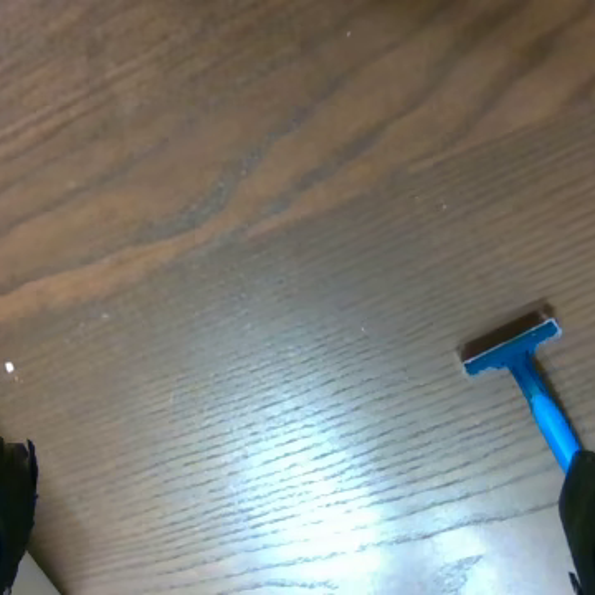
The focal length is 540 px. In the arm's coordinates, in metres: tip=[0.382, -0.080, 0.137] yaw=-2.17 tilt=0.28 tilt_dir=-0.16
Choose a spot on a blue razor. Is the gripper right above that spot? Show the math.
Blue razor: pixel (504, 349)
Spot straight below the gripper: (338, 314)
Offset right in the picture ≈ 0.071 m
Offset up in the picture ≈ -0.012 m
Picture right, in the arm's axes = (cos(yaw), sin(yaw)) = (cos(-2.17), sin(-2.17)) = (-0.564, -0.826)
Picture up, in the arm's axes = (-sin(yaw), cos(yaw)) = (0.826, -0.564)
Move = offset right × picture right + offset up × picture up = 0.071 × (-0.564, -0.826) + (-0.012) × (0.826, -0.564) = (-0.050, -0.052) m
Goal = tip + move = (0.382, -0.080) + (-0.050, -0.052) = (0.332, -0.132) m
Distance to move = √((-0.050)² + (-0.052)²) = 0.072 m
Lined up (within 0.02 m)? 0.072 ≥ 0.02, so no
